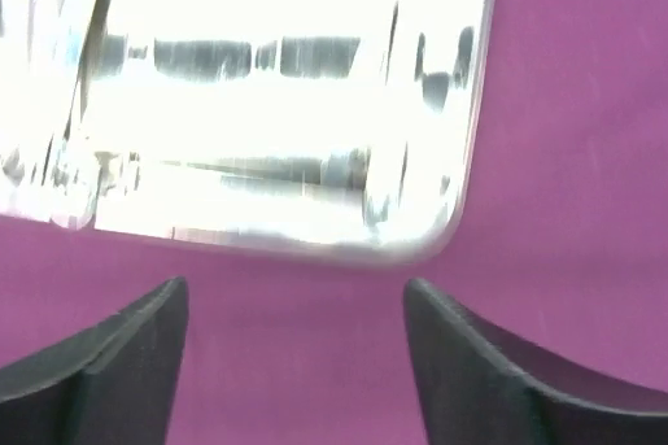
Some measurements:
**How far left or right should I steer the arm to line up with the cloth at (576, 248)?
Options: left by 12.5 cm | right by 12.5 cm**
right by 12.5 cm

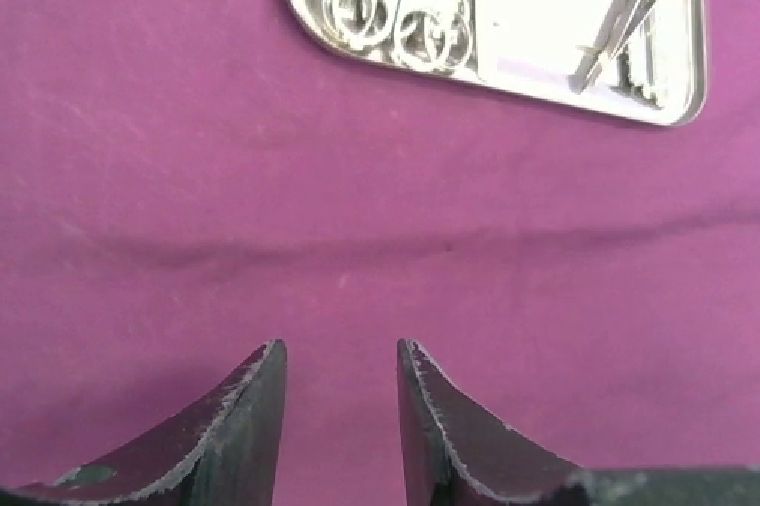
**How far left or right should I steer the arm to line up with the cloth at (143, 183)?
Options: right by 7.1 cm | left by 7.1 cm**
left by 7.1 cm

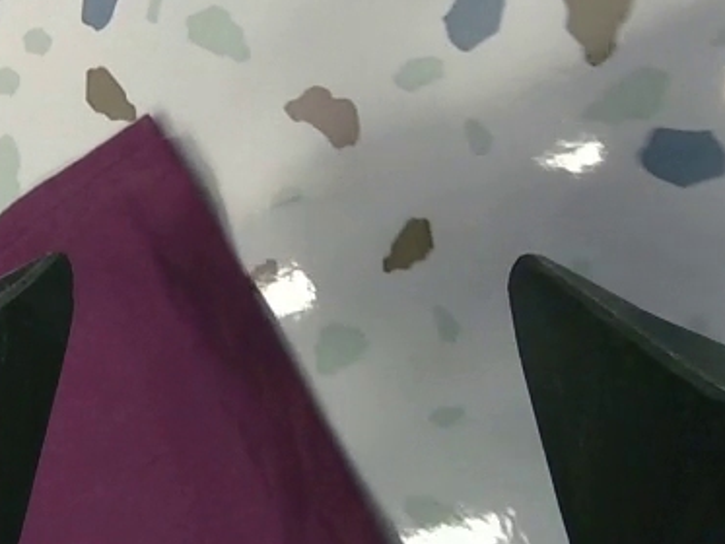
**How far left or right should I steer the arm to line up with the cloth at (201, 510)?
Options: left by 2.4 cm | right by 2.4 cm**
left by 2.4 cm

